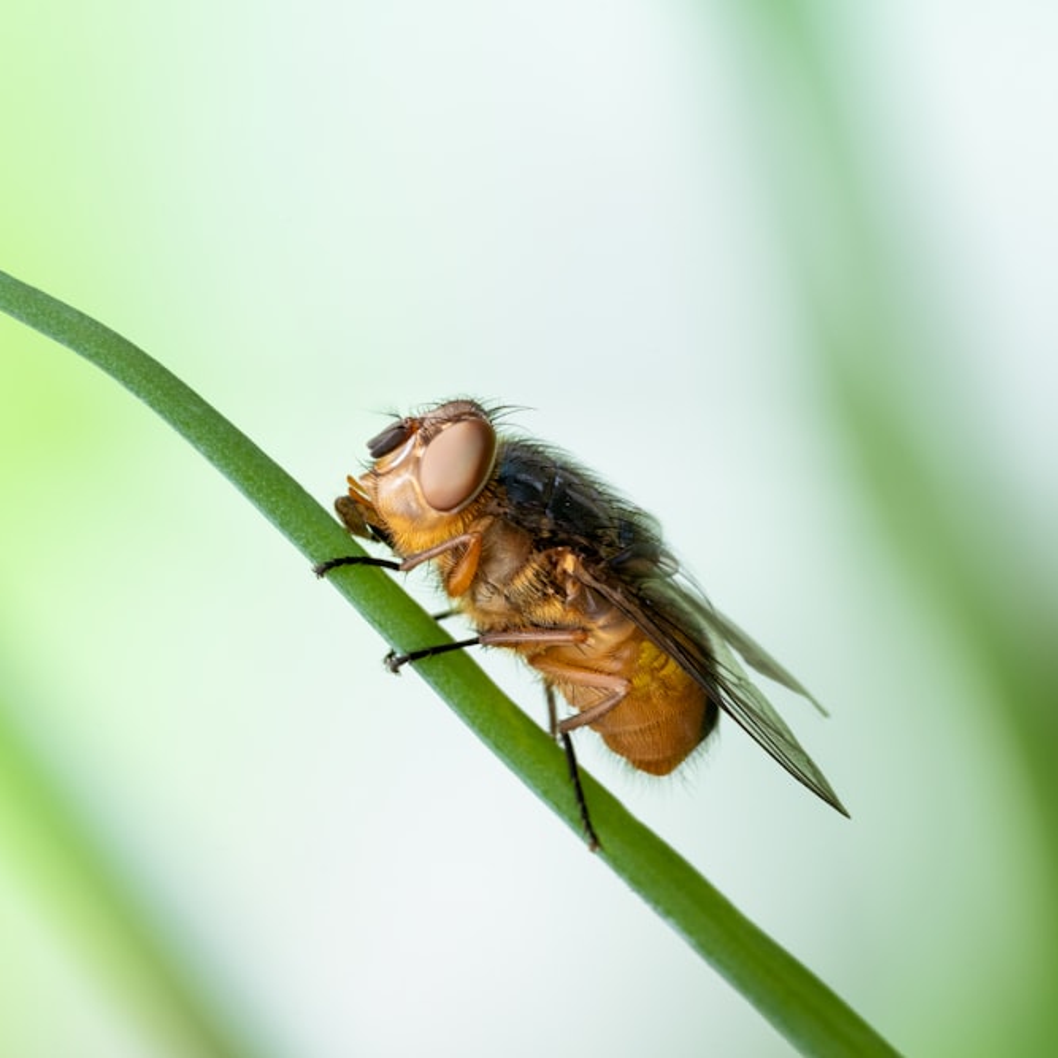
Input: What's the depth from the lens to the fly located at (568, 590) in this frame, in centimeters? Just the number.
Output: 3.8
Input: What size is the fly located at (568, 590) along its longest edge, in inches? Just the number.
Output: 0.5
